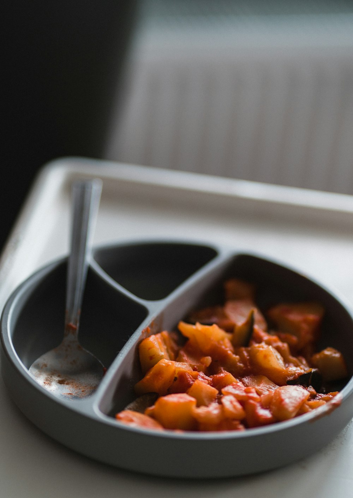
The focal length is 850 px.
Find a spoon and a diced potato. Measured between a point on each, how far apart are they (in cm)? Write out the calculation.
Spoon: at (70, 354), depth ~ 40.9 cm
Diced potato: at (298, 320), depth ~ 43.5 cm
Gap across the image ~ 11.5 cm
Depth gap = 43.5 - 40.9 = 2.6 cm
Total distance = sqrt(gap across the image**2 + depth gap**2) = sqrt(11.5**2 + 2.6**2) = 11.8 cm
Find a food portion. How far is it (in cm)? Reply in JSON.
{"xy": [235, 366], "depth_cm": 39.9}
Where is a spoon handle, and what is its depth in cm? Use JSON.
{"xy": [81, 246], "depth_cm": 44.3}
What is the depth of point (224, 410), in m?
0.352
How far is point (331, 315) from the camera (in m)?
0.439
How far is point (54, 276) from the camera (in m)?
0.439
